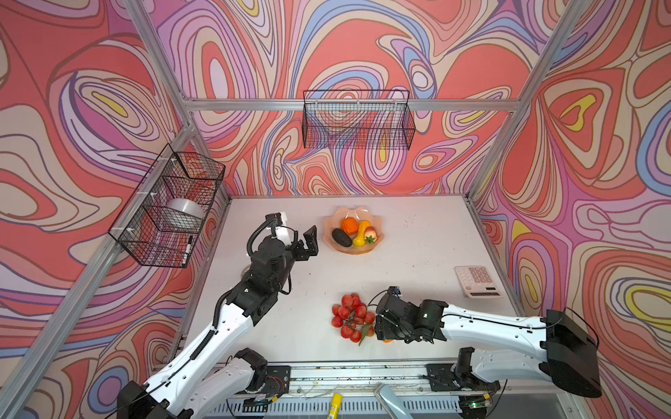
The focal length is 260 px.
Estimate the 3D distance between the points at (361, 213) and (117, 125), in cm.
83.8
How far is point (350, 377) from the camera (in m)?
0.76
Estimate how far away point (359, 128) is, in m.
1.04
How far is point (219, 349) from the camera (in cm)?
46.7
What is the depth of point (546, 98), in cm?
84.0
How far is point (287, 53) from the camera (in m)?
0.83
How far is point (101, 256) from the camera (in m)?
0.59
